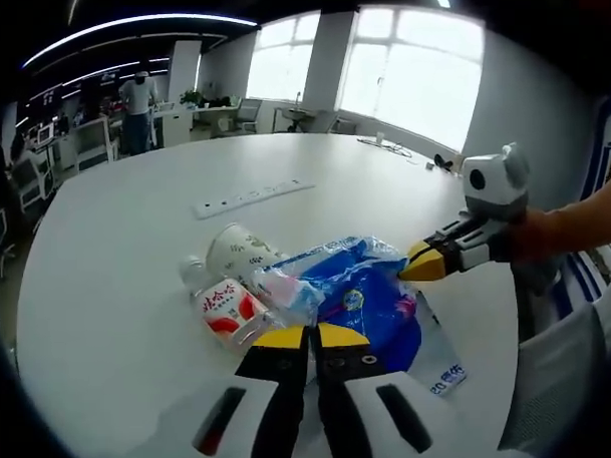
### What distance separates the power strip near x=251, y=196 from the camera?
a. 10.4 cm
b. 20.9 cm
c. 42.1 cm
c

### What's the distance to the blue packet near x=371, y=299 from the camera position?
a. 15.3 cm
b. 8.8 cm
a

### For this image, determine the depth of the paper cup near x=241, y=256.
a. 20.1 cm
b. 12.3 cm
a

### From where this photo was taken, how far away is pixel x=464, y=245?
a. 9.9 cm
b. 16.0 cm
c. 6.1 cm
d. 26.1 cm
b

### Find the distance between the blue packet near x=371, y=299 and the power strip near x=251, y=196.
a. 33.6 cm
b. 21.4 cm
a

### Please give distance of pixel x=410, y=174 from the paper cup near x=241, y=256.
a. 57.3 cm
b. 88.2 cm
b

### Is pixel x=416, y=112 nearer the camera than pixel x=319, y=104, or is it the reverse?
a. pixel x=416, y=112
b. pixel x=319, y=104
a

